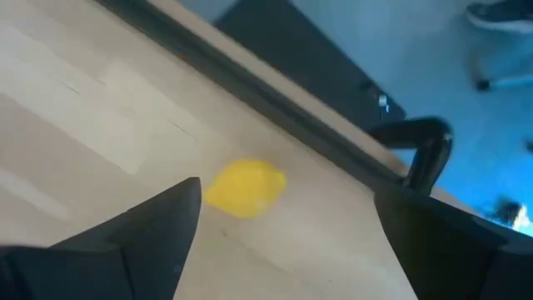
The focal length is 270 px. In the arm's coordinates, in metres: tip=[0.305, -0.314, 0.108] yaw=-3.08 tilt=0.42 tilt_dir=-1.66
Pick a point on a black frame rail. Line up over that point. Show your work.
Black frame rail: at (275, 108)
Going straight down, the gripper lands at: (269, 179)
Offset right in the image ≈ 0.004 m
Offset up in the image ≈ 0.058 m
Image right, in the arm's axes = (cos(yaw), sin(yaw)) = (cos(-3.08), sin(-3.08)) = (-0.998, -0.062)
Image up, in the arm's axes = (-sin(yaw), cos(yaw)) = (0.062, -0.998)
Move = offset right × image right + offset up × image up = 0.004 × (-0.998, -0.062) + 0.058 × (0.062, -0.998) = (0.000, -0.058) m
Target = tip + move = (0.305, -0.314) + (0.000, -0.058) = (0.305, -0.372) m
Distance to move = √(0.000² + (-0.058)²) = 0.058 m
Lined up before moving (within 0.02 m)? 0.058 ≥ 0.02, so no
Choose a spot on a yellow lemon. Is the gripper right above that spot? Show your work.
Yellow lemon: at (246, 187)
Going straight down, the gripper lands at: (269, 179)
Offset right in the image ≈ -0.019 m
Offset up in the image ≈ -0.007 m
Image right, in the arm's axes = (cos(yaw), sin(yaw)) = (cos(-3.08), sin(-3.08)) = (-0.998, -0.062)
Image up, in the arm's axes = (-sin(yaw), cos(yaw)) = (0.062, -0.998)
Move = offset right × image right + offset up × image up = -0.019 × (-0.998, -0.062) + (-0.007) × (0.062, -0.998) = (0.019, 0.008) m
Target = tip + move = (0.305, -0.314) + (0.019, 0.008) = (0.324, -0.306) m
Distance to move = √(0.019² + 0.008²) = 0.021 m
Lined up (within 0.02 m)? 0.021 ≥ 0.02, so no
